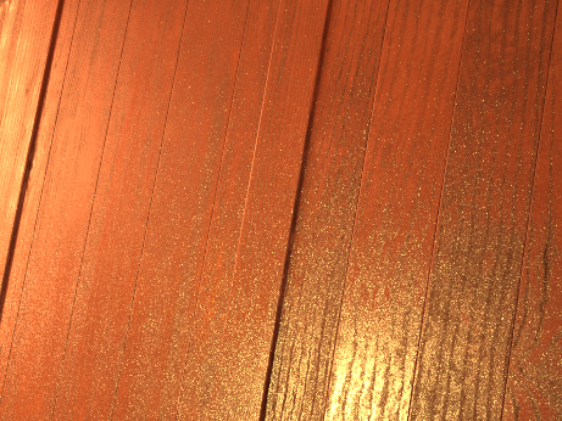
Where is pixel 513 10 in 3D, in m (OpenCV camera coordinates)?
(0.43, -0.37, 1.96)

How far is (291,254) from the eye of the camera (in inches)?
85.4

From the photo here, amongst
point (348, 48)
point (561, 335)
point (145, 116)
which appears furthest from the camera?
point (145, 116)

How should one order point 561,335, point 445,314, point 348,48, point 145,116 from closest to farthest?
point 561,335, point 445,314, point 348,48, point 145,116

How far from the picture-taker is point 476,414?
6.25ft

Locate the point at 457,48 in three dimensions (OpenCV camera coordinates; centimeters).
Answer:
(34, -31, 202)

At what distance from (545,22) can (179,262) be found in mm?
923

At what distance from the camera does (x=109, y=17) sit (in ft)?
8.41

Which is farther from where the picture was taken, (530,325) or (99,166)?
(99,166)

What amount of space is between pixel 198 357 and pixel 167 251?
0.80 ft

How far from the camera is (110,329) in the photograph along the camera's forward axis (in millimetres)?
2416

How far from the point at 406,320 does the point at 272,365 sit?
0.31 metres

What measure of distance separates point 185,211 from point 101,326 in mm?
333

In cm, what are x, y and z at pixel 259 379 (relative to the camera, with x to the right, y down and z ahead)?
(-4, 33, 216)

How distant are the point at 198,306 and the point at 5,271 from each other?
0.60 m

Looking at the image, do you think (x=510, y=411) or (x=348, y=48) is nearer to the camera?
(x=510, y=411)

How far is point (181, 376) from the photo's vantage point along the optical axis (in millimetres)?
2285

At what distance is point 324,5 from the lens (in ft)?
7.21

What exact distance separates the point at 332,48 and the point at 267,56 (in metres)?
0.16

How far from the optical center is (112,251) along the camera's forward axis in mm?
2446

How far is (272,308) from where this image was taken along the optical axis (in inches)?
85.3

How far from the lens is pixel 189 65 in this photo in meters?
2.40

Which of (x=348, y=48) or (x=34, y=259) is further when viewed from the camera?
(x=34, y=259)
